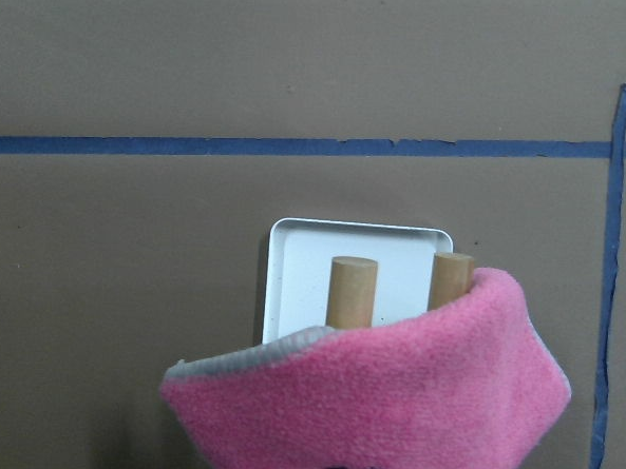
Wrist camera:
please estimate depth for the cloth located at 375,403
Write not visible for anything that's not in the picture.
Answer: approx. 15.3 centimetres
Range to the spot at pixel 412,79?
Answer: approx. 28.3 centimetres
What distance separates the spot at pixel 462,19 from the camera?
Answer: approx. 28.0 centimetres
